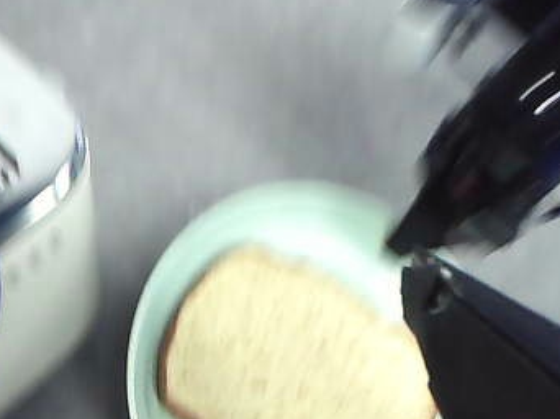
- State whether the toaster at x=38, y=223 appears left or right of the gripper. Answer in a sentence.
- With respect to the fingers, the toaster at x=38, y=223 is located on the left.
- The gripper must shift which way to line up with the plate at x=149, y=337, left or right? Answer in a sentence.
- To line up with the plate at x=149, y=337, the gripper must shift left.
- quick one: wrist camera frame, up or down for the fingers to point at the plate at x=149, y=337
Answer in a sentence.
- For the jaws to point directly at the plate at x=149, y=337, the camera frame direction is down.
- How much does the wrist need to advance for the fingertips to be even with the toaster at x=38, y=223? No need to be exact. Answer in a sentence.
- Along where the gripper points, the separation between its tips and the toaster at x=38, y=223 is 188mm.
